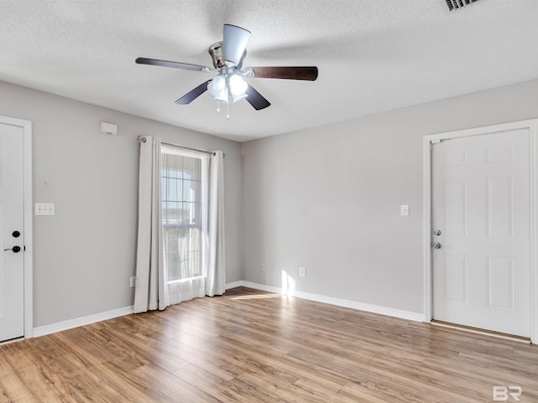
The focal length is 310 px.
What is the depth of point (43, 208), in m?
3.19
